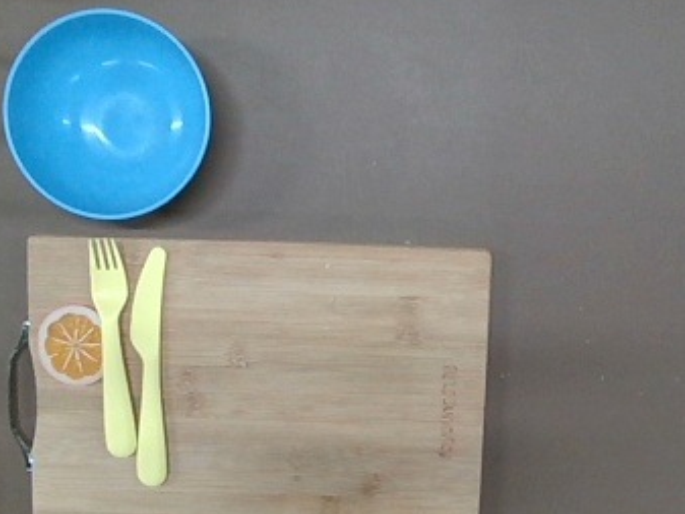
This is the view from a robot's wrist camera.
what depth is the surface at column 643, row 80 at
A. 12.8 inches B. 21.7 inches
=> B. 21.7 inches
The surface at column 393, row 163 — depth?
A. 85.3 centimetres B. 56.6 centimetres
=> B. 56.6 centimetres
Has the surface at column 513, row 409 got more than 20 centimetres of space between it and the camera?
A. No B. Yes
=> B. Yes
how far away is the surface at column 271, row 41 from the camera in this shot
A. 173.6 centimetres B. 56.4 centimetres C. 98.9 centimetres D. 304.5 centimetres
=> B. 56.4 centimetres
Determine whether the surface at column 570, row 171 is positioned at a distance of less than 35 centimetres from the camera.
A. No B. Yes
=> A. No
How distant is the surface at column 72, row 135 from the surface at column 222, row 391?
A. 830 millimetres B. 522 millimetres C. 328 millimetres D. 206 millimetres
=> D. 206 millimetres
